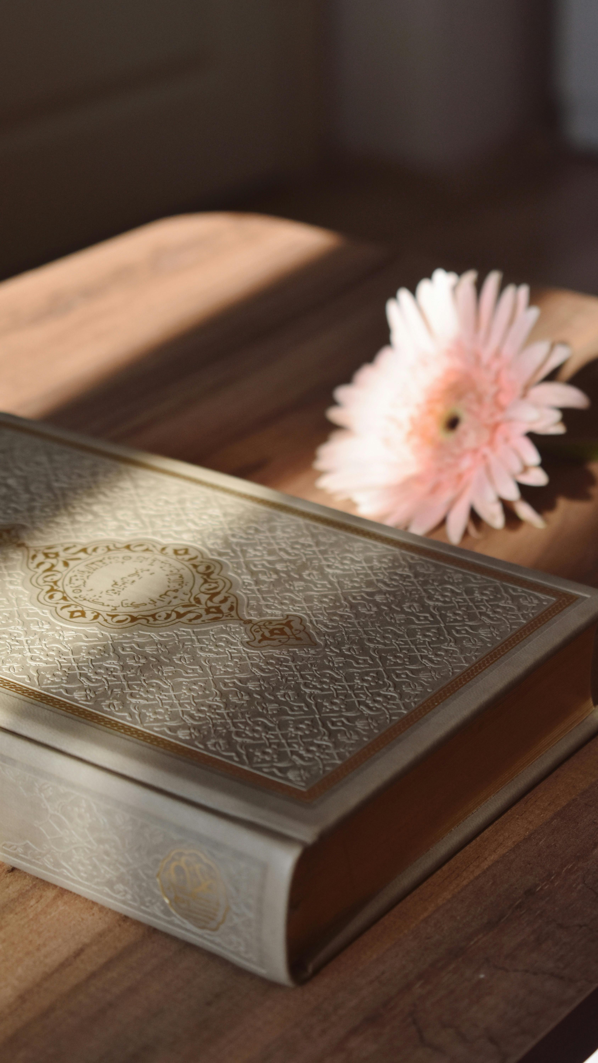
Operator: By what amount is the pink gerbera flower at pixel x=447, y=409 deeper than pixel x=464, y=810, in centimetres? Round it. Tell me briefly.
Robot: Just about 11 cm.
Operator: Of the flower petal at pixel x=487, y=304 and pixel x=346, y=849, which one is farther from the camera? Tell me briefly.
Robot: The flower petal at pixel x=487, y=304, by depth.
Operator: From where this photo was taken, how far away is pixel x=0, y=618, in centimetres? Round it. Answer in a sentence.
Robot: Pixel x=0, y=618 sits about 52 cm away.
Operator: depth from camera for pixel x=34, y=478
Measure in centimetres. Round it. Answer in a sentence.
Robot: Pixel x=34, y=478 sits about 60 cm away.
